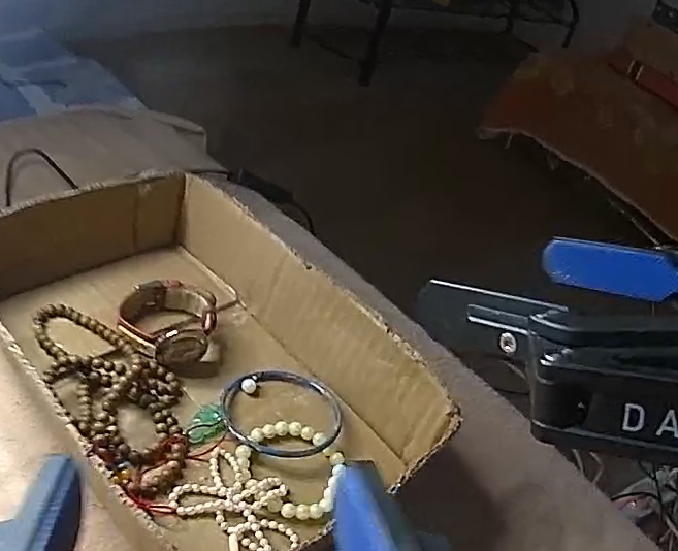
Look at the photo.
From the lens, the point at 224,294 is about 43.2cm away.
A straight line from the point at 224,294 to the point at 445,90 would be 176.0cm long.
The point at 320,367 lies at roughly 39.5cm from the camera.
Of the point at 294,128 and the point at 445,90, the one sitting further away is the point at 445,90.
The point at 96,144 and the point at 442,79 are 172.5cm apart.
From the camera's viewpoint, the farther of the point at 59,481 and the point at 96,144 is the point at 96,144.
